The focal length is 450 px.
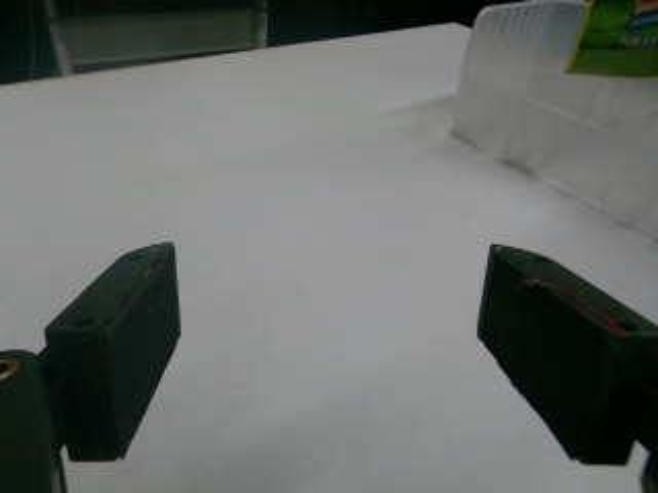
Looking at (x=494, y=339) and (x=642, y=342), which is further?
(x=494, y=339)

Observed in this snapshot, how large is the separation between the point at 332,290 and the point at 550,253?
13.8cm

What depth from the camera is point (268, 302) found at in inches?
8.43

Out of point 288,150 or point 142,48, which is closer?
point 288,150

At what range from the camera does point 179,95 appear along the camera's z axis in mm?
377

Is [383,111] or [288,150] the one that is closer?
[288,150]

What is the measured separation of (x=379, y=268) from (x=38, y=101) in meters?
0.309

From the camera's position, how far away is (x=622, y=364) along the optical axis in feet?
0.231

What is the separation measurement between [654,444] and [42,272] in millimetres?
234

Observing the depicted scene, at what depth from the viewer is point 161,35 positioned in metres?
1.506

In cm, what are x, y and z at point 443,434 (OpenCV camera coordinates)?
(4.4, 7.3, 17.7)

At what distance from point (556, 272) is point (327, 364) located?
0.122 meters

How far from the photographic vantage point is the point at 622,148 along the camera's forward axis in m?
0.294

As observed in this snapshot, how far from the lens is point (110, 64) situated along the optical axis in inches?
57.69

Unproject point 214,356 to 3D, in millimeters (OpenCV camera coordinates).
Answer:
(-49, 47, 187)

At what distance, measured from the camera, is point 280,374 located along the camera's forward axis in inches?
7.30

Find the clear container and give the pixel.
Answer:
(603, 144)

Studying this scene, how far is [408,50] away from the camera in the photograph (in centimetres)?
56.0
